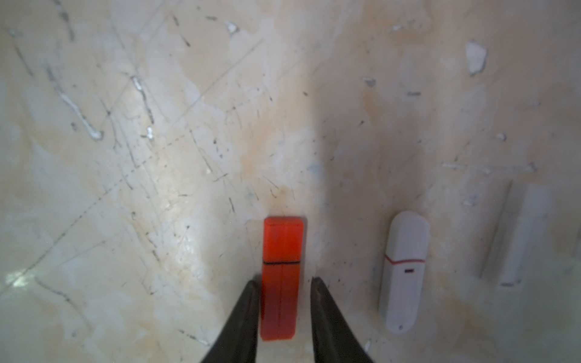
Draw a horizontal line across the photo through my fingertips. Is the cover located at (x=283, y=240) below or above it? Above.
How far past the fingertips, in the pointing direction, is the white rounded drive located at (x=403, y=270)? 0.8 centimetres.
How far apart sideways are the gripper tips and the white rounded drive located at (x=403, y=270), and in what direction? 5.8 centimetres to the right.
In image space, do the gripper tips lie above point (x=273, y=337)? Yes.
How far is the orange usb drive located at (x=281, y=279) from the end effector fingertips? 0.8 centimetres.
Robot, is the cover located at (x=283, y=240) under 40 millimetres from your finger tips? Yes.
